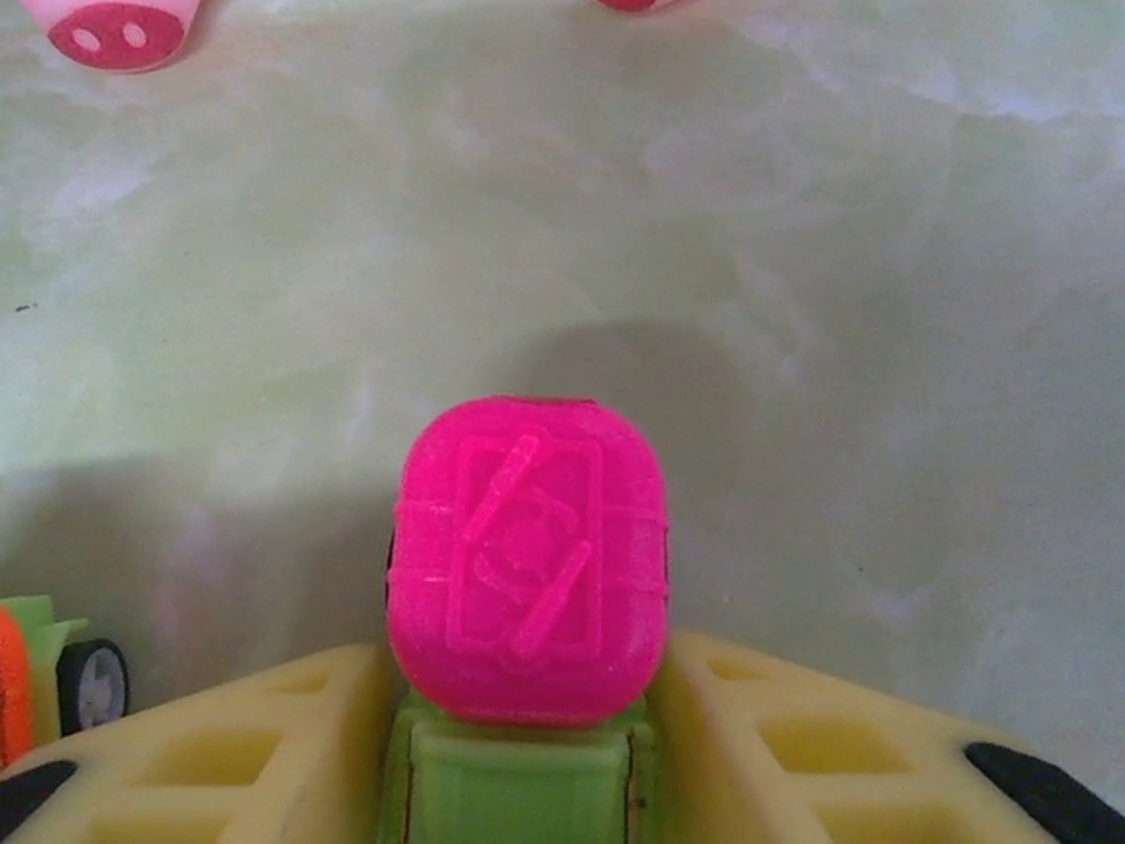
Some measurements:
* **estimated width of the pink-topped block at pixel (526, 566):** 2.5 cm
* **the pink-topped block at pixel (526, 566) observed depth:** 6.6 cm
